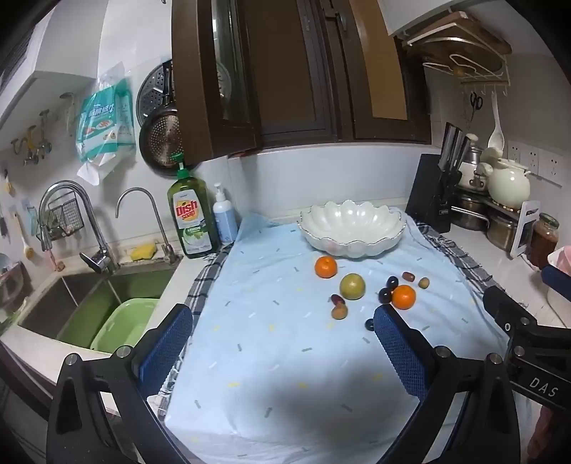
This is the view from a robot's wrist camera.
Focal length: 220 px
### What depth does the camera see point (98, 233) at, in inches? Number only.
21.7

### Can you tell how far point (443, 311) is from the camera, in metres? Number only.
0.297

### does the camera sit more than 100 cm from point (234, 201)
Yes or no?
no

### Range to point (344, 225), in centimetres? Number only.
64.1

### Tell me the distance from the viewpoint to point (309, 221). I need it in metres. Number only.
0.616

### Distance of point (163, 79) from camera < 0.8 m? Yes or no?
yes

